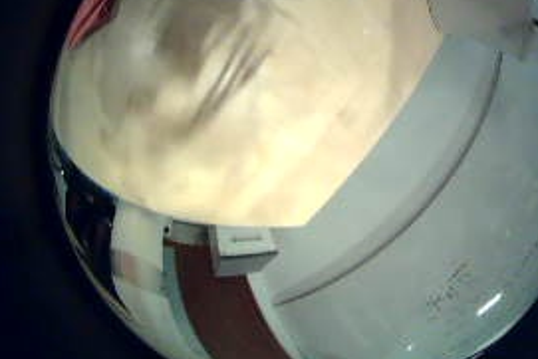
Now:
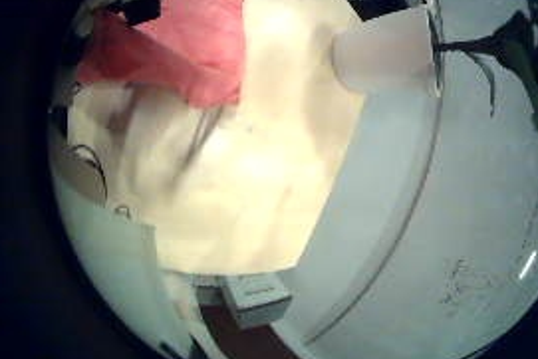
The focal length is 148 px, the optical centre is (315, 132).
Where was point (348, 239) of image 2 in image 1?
[356, 206]
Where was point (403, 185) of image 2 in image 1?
[434, 166]
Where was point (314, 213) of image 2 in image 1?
[354, 160]
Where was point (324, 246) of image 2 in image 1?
[327, 207]
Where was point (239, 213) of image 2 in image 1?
[262, 122]
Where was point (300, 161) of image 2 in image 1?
[371, 75]
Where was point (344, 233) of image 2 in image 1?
[353, 198]
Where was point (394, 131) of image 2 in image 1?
[439, 106]
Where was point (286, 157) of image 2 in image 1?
[359, 58]
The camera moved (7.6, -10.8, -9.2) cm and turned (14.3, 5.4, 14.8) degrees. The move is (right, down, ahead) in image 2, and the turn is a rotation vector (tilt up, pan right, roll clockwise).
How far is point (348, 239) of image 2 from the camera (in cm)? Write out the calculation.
Same point in image 1: (356, 206)
Lens distortion: too large to triangulate
Estimated depth ≈ 70.1 cm
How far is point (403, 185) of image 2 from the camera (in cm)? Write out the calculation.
Same point in image 1: (434, 166)
Lens distortion: too large to triangulate
Estimated depth ≈ 63.0 cm
